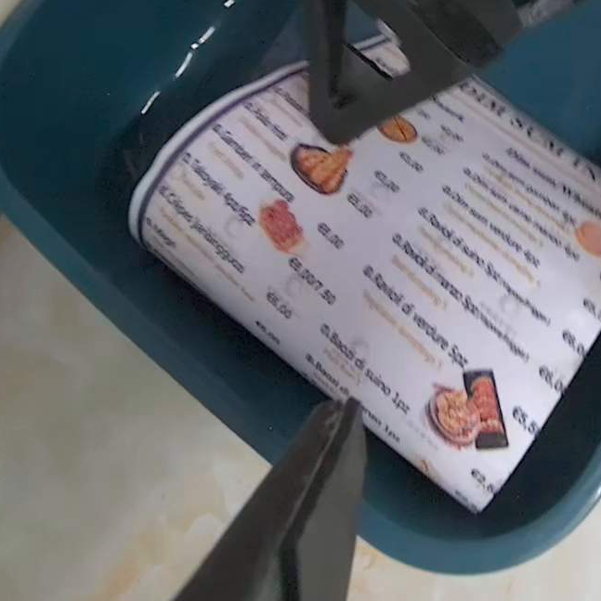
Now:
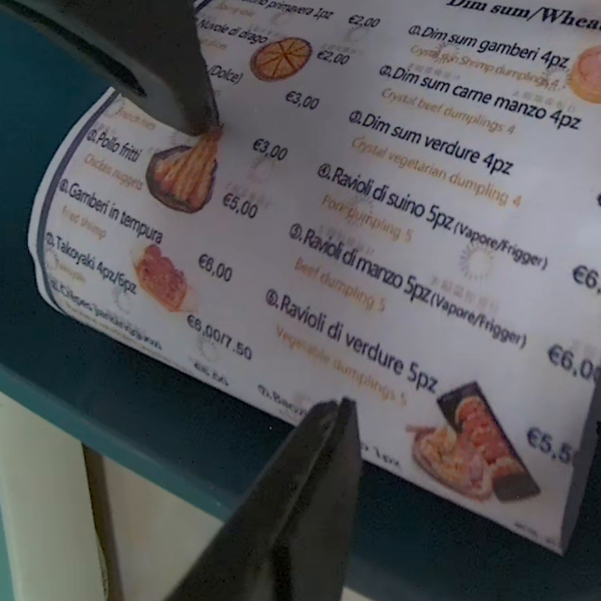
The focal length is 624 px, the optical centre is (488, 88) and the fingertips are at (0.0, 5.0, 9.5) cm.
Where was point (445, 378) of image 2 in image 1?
[473, 361]
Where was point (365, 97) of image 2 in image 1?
[454, 181]
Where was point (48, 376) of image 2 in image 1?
[84, 245]
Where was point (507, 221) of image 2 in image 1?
[531, 291]
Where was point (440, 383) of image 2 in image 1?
[469, 363]
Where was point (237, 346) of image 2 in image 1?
[324, 291]
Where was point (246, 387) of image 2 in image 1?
[309, 323]
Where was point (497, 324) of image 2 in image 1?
[513, 343]
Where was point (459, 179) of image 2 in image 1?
[508, 256]
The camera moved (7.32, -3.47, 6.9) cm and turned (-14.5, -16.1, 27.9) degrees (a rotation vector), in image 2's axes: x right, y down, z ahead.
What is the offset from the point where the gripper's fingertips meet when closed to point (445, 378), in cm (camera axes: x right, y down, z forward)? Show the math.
In image 1: (473, 361)
Lens distortion: small
Corrected for the turn = (473, 361) rotated by (14.5, 16.1, -27.9) degrees = (733, 137)
Disparity in x = 733 - 445 = 288 px
Pixels from centre = 733 - 488 = 245 px
Depth = (focal length * move right - pixels from centre * move ahead) / disparity = (624 * 7.32 - 245 * 6.9) / 288 = (4567.68 - 1690.5) / 288 = 2877.18 / 288 = 10.0 cm
Right of the camera ≈ -0.7 cm
Down from the camera ≈ 4.4 cm
Offset = (right, down, depth) - fingertips = (-0.7, 4.4, 10.0) - (0.0, 5.0, 9.5) = (-0.7, -0.6, 0.5) cm
Between the fingers? maybe
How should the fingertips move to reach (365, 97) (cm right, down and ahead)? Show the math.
In image 1: (454, 181)
Lens distortion: small
Corrected for the turn = (454, 181) rotated by (14.5, 16.1, -27.9) degrees = (636, -10)
Disparity in x = 636 - 365 = 271 px
Pixels from centre = 636 - 488 = 148 px
Depth = (focal length * move right - pixels from centre * move ahead) / disparity = (624 * 7.32 - 148 * 6.9) / 271 = (4567.68 - 1021.2) / 271 = 3546.48 / 271 = 13.1 cm
Right of the camera = (x - centre x) * depth / focal length = (365 - 488) * 13.1 / 624 = -2.6 cm
Down from the camera = (y - centre y) * depth / focal length = (97 - 88) * 13.1 / 624 = 0.2 cm
Offset = (right, down, depth) - fingertips = (-2.6, 0.2, 13.1) - (0.0, 5.0, 9.5) = (-2.6, -4.8, 3.6) cm
Between the fingers? no
